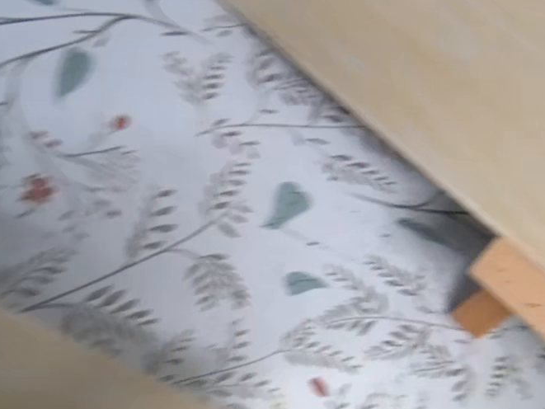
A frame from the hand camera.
How far into the scene is the point at (425, 27), counting from the camera? [cm] Round it. about 25 cm
How far away does the point at (199, 136) sit from the point where this was shot? [cm] Round it. about 28 cm
Give me the range from the camera to the point at (124, 298). [cm] Round it. about 24 cm
How far apart are the point at (134, 13) and the point at (124, 298) in real space, point to point? [cm] Round it. about 14 cm
If you measured from the camera, would the point at (441, 61) or the point at (496, 335) be closer? the point at (441, 61)
Let me know whether the point at (185, 200) is farther from the camera than 12 cm. Write 1 for yes and 0 for no. 1
What's the spatial distance between the point at (185, 200) and the point at (425, 27)? [cm] Round it. about 13 cm
Find the depth of the point at (134, 13). [cm] Round it. about 30 cm
